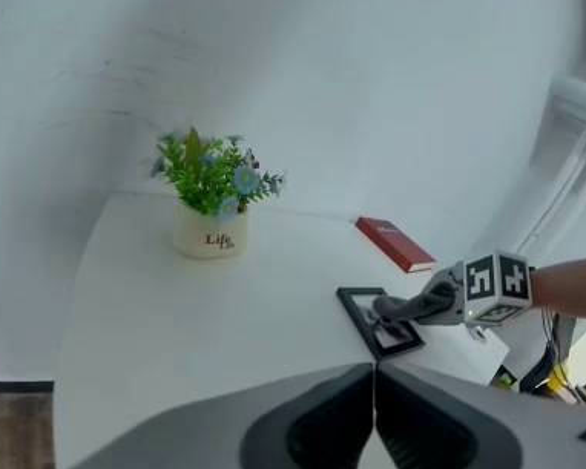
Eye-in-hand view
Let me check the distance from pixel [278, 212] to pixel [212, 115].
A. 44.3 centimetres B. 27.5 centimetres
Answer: B
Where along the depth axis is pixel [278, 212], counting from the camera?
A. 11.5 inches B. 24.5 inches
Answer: B
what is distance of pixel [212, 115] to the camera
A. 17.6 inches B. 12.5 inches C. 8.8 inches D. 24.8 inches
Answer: A
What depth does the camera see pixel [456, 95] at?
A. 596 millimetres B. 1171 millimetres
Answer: A
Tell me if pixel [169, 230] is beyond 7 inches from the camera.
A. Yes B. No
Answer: A
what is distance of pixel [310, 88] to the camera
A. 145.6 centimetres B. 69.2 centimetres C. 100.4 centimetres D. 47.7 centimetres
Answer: D
